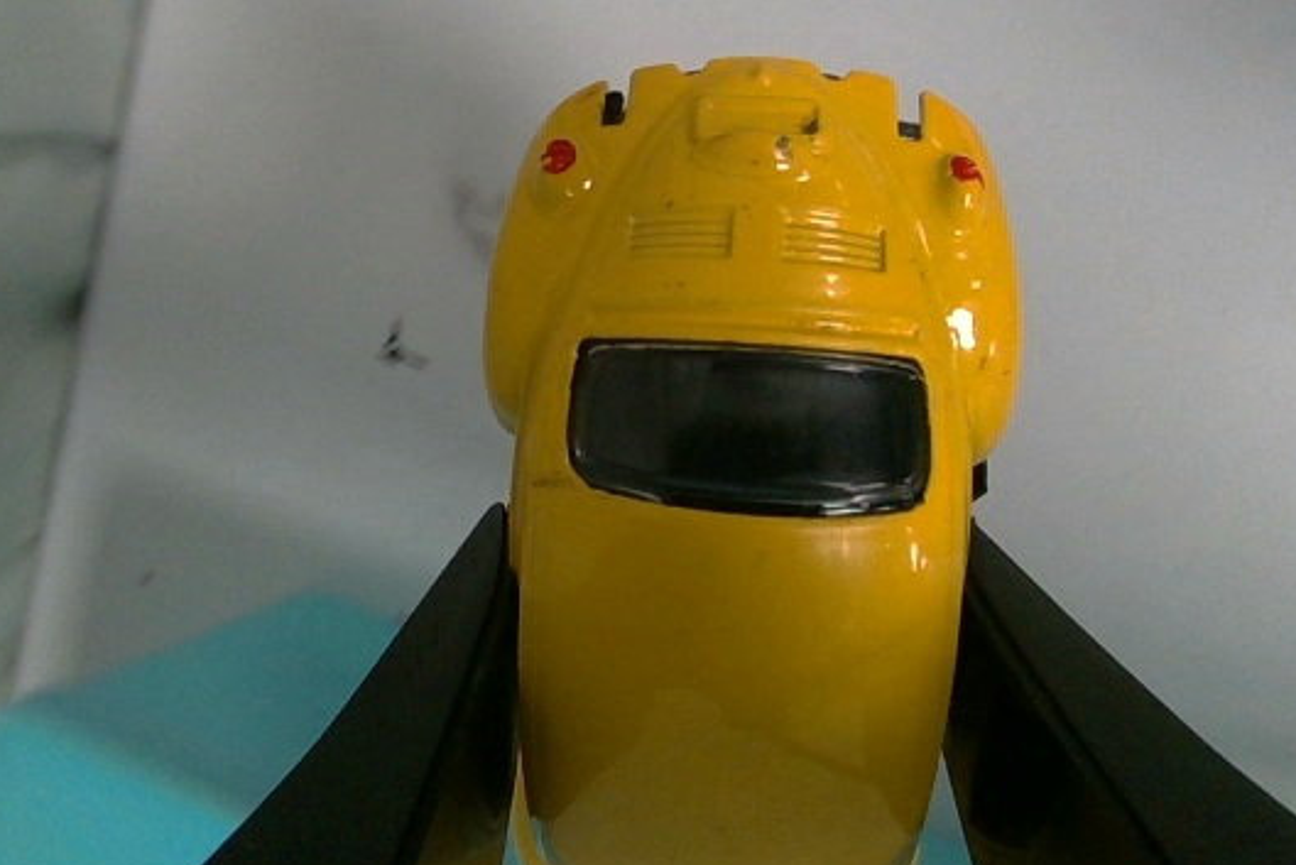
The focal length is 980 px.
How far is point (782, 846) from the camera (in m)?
0.08
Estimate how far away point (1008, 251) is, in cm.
8.6
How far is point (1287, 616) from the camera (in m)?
0.23
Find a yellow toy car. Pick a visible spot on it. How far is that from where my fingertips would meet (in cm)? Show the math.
Where the fingertips would meet: at (700, 511), depth ≈ 10.2 cm
Yellow toy car: at (753, 322), depth ≈ 7.6 cm
Ahead = object depth − fingertip depth = 7.6 − 10.2 = -2.6 cm
Right of the fingertips ≈ 0.2 cm
Down from the fingertips ≈ -2.0 cm
Straight-line distance = √(ahead² + right² + down²) = √((-2.6)² + 0.2² + (-2.0)²) = 3.3 cm
